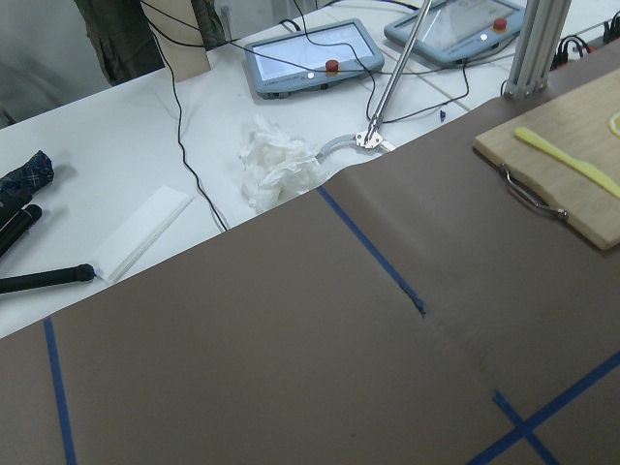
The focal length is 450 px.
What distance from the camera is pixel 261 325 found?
1.752 ft

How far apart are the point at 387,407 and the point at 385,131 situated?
23.27 inches

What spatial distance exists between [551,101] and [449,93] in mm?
273

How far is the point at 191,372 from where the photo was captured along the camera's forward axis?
1.659ft

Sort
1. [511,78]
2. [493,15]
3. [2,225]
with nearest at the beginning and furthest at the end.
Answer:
[511,78] → [2,225] → [493,15]

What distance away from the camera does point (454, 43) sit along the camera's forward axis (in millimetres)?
1025

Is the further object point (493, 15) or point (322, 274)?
point (493, 15)

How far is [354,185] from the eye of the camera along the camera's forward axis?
0.66 m

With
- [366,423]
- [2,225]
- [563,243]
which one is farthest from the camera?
[2,225]

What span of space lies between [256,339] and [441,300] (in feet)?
0.73

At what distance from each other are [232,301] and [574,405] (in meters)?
0.38

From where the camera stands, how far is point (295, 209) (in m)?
0.65

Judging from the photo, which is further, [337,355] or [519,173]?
[519,173]

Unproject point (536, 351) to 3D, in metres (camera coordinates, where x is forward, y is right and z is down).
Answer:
(0.480, 0.241, 0.124)

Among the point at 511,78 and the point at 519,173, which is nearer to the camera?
the point at 519,173

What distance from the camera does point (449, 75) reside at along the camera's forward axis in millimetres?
993

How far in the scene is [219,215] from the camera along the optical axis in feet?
2.62

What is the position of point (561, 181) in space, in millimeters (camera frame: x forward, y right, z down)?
(605, 338, -72)

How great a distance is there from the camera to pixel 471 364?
1.568ft

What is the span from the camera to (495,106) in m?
0.74

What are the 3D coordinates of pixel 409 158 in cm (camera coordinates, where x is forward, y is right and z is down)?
(69.0, 15.1, -11.7)

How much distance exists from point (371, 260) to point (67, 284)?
1.657 feet

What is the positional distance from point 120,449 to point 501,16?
116.2 cm
